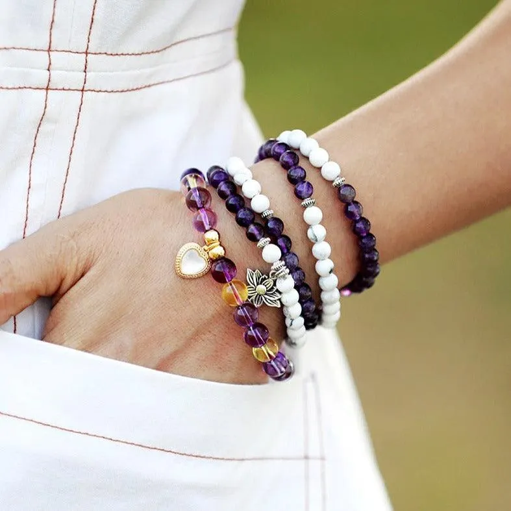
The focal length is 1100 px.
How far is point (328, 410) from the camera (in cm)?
40.4
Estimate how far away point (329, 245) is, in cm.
35.1
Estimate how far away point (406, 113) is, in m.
0.353
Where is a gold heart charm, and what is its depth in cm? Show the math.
Location: (192, 261)
Edge pixels: (187, 278), (197, 243)
Size in the image = sqrt((197 - 187)**2 + (278 - 243)**2) = 36 px
Actual size ~ 1.1 cm
Distance = focal length * actual size / size in the image = 1100 * 1.1 / 36 = 33.6 cm
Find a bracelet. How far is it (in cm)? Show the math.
Location: (225, 277)
Edge pixels: (182, 174), (278, 380)
Size in the image = sqrt((278 - 182)**2 + (380 - 174)**2) = 227 px
Actual size ~ 6.9 cm
Distance = focal length * actual size / size in the image = 1100 * 6.9 / 227 = 33.4 cm
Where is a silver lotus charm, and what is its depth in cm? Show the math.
Location: (261, 289)
Edge pixels: (247, 268), (276, 306)
Size in the image = sqrt((276 - 247)**2 + (306 - 268)**2) = 48 px
Actual size ~ 1.5 cm
Distance = focal length * actual size / size in the image = 1100 * 1.5 / 48 = 34.4 cm
